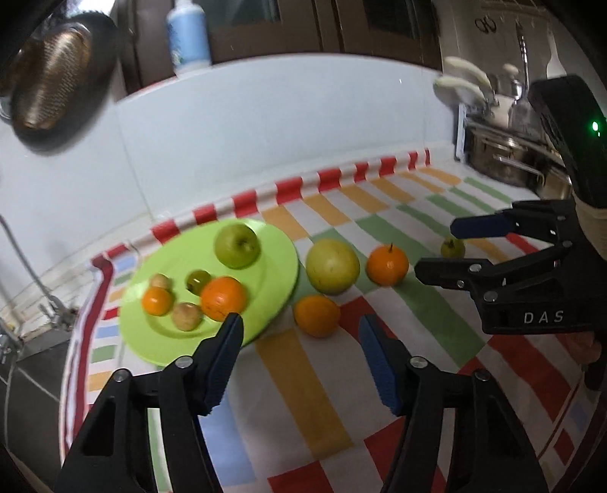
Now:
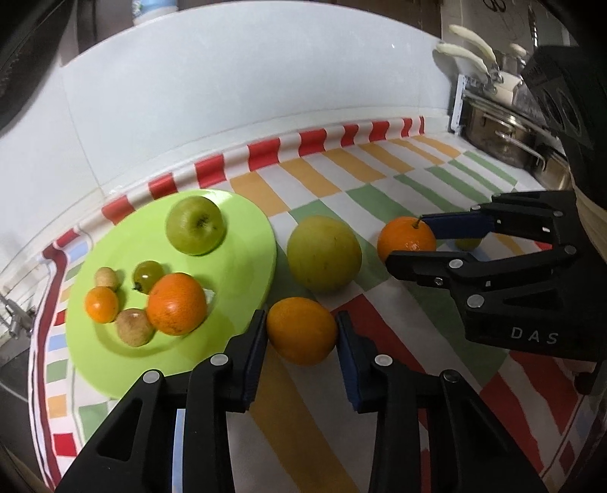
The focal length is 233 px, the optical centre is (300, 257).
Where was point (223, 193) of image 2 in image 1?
[257, 223]
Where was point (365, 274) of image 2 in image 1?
[365, 282]
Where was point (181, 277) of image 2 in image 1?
[230, 279]
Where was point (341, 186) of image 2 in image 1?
[351, 217]
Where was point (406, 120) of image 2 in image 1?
[412, 154]
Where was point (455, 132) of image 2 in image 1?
[461, 159]
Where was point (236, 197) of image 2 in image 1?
[267, 226]
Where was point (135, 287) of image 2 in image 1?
[187, 288]
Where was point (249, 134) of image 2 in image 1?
[276, 174]
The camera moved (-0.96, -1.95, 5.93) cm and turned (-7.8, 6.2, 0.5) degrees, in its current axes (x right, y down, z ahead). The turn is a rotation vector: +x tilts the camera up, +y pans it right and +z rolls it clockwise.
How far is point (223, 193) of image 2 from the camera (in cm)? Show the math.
Same point in image 1: (257, 223)
Lens distortion: small
Without the rotation = (257, 223) rotated by (7.8, -6.2, -0.5) degrees = (228, 189)
Shift in x = 228 - 223 = 5 px, too small to triangulate
Estimated depth ≈ 22.6 cm
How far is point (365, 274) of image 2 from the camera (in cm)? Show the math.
Same point in image 1: (365, 282)
Lens distortion: small
Without the rotation = (365, 282) rotated by (7.8, -6.2, -0.5) degrees = (338, 249)
Shift in x = 338 - 365 = -27 px
Pixels from centre = 338 - 300 = 38 px
Depth = (focal length · move right - pixels from centre · move ahead) / shift = (233 · (-0.96) - 38 · 5.93) / (-27) = (-223.68 - 225.34) / (-27) = -449.02 / (-27) = 16.6 cm
